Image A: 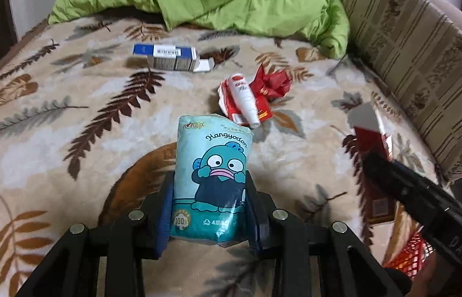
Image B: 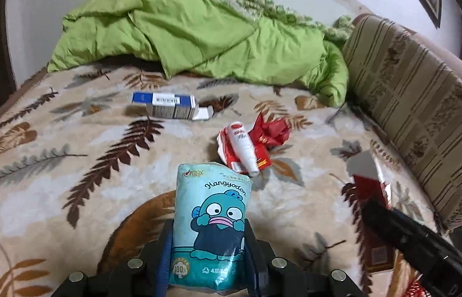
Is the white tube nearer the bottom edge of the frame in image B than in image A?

yes

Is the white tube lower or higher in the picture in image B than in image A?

lower

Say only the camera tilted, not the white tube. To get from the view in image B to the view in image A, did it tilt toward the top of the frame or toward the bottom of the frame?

toward the bottom of the frame

